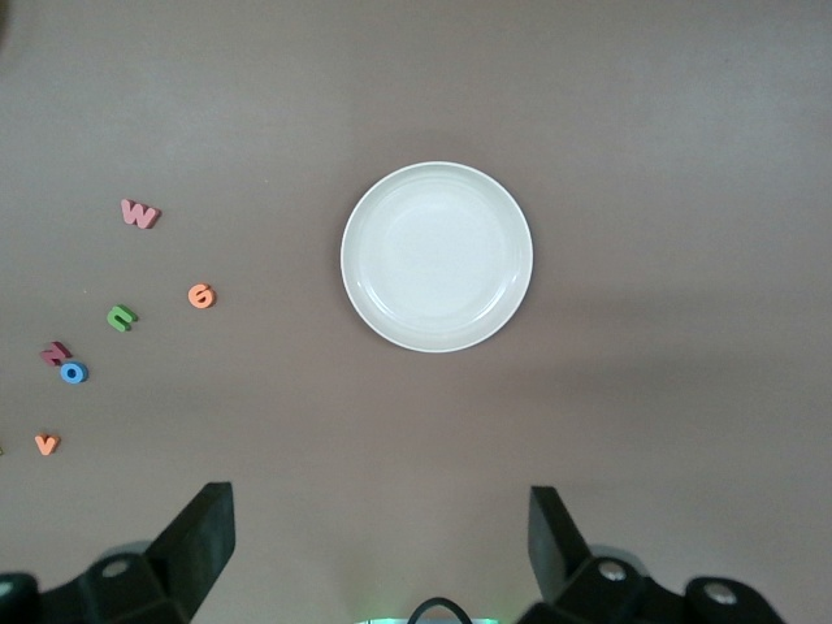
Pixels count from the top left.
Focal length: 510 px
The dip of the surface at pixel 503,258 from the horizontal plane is 22 deg.
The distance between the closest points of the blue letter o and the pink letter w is 17.5 cm.
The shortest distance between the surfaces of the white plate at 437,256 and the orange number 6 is 14.7 cm.
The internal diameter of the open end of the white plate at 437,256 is 18.6 cm.
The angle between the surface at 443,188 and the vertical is 70 deg.
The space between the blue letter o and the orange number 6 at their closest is 15.1 cm.
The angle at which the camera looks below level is 77 deg.
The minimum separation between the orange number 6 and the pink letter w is 7.5 cm.
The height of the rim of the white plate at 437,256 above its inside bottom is 1.8 cm.
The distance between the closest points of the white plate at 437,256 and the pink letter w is 19.5 cm.
